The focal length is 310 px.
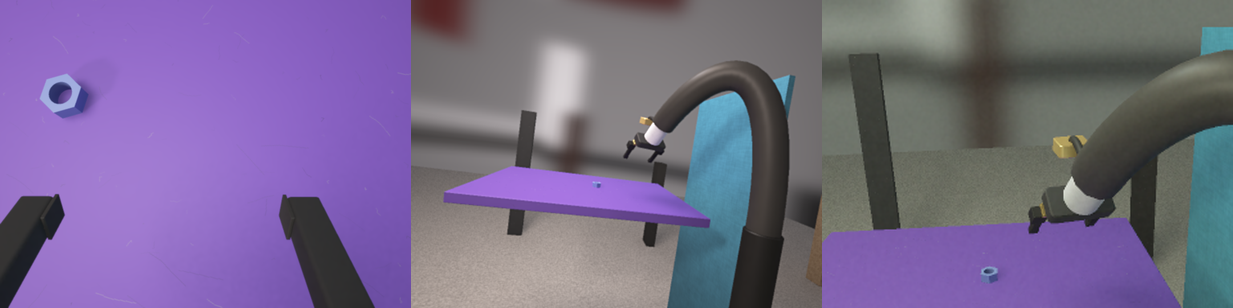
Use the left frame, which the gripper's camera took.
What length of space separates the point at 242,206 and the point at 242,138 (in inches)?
2.34

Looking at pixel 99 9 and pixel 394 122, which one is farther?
pixel 99 9

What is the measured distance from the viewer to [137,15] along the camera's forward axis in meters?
0.302

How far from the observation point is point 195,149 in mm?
275

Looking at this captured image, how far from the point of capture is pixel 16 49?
0.299 metres

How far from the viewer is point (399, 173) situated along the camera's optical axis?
266 millimetres

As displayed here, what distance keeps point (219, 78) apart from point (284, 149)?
0.287 ft

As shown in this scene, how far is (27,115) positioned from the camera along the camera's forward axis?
0.286 meters

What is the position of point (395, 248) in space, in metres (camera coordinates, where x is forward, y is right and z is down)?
(0.255, 0.156, 0.078)

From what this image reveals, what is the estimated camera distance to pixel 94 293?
0.254 m

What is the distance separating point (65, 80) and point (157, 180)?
0.390 ft

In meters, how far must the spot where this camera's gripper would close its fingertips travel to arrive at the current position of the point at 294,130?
0.176

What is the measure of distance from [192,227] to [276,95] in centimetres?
13.9

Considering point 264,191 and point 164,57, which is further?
point 164,57

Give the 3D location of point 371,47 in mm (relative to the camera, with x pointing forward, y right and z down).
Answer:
(289, 154, -99)

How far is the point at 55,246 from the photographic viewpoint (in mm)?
262

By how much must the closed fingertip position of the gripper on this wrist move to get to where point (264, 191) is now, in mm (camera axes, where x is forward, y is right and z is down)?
(134, 64, 10)

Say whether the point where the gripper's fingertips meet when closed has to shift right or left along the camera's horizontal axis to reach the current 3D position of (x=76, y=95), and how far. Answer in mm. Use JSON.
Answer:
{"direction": "left", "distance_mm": 98}

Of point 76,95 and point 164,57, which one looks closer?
point 76,95

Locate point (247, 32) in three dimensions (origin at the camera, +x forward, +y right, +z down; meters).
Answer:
(0.295, 0.040, -0.116)

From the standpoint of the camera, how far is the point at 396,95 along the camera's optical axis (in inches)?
11.00

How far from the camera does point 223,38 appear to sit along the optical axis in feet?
0.967

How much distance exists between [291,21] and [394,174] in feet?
0.550

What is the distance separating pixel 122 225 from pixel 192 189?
6.7 cm
